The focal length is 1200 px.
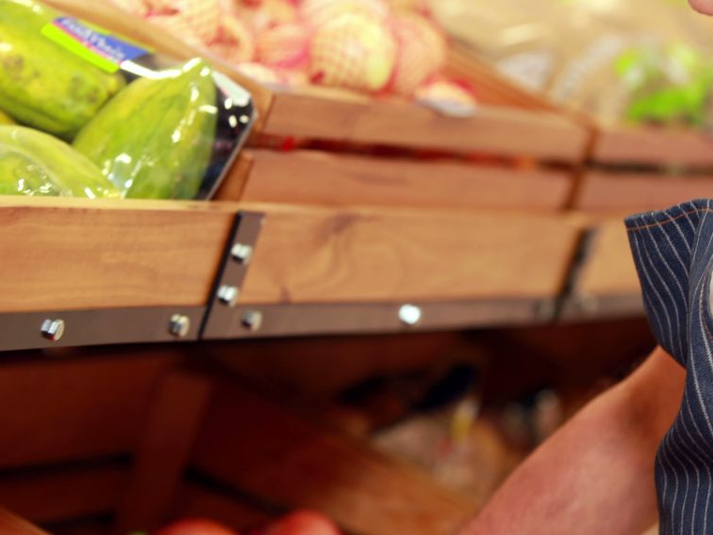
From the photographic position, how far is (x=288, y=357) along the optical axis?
2.45m

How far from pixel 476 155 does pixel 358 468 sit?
0.56m

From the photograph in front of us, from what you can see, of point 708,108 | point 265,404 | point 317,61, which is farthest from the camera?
point 708,108

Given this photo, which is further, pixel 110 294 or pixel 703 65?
pixel 703 65

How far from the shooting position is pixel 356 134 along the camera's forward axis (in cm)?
164

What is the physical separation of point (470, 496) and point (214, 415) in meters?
0.50

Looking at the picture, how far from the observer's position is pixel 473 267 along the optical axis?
184 cm

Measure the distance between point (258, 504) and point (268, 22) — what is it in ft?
2.66

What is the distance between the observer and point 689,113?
2.55 m

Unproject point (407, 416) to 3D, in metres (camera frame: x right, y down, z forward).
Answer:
(0.10, 0.31, 2.47)

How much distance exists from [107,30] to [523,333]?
5.88ft

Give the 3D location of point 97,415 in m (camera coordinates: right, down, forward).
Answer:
(-0.43, 0.24, 1.97)

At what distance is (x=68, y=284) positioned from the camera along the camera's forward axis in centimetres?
116

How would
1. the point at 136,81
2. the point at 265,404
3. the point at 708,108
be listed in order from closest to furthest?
the point at 136,81 → the point at 265,404 → the point at 708,108

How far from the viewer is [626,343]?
3.25 meters

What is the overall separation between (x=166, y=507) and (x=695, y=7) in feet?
4.33

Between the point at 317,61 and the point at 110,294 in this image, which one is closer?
the point at 110,294

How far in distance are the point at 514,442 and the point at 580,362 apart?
471 millimetres

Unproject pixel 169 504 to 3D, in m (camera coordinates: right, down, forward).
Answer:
(-0.32, 0.40, 2.03)

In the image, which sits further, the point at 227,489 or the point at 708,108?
the point at 708,108

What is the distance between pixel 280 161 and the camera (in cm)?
150

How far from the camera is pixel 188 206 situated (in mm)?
1283

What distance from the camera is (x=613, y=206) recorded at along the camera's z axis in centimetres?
224
